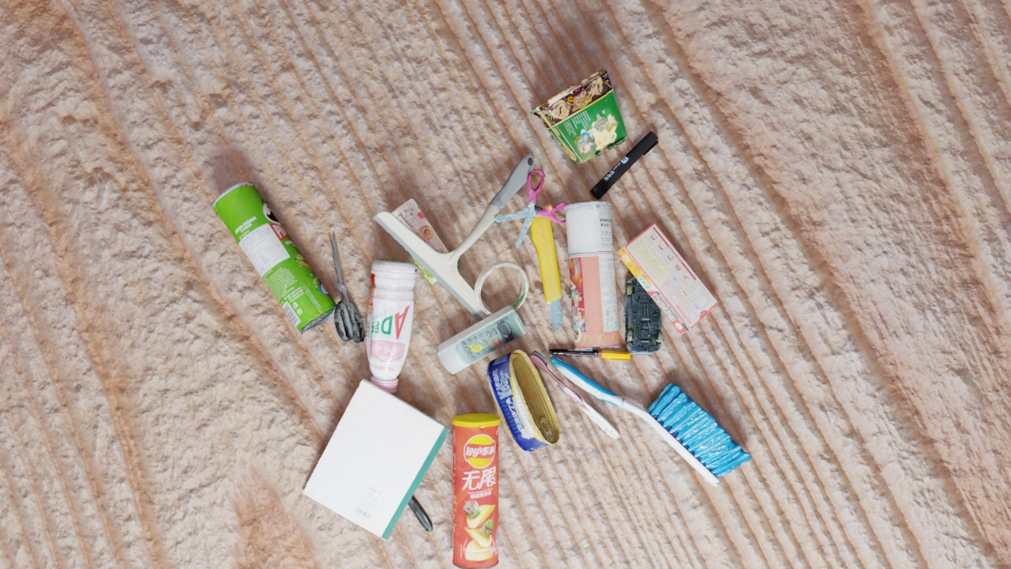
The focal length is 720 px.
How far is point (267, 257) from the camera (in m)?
1.047
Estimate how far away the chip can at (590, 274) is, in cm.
107.6
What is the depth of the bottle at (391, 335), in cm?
108.1
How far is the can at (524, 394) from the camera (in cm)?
106.4
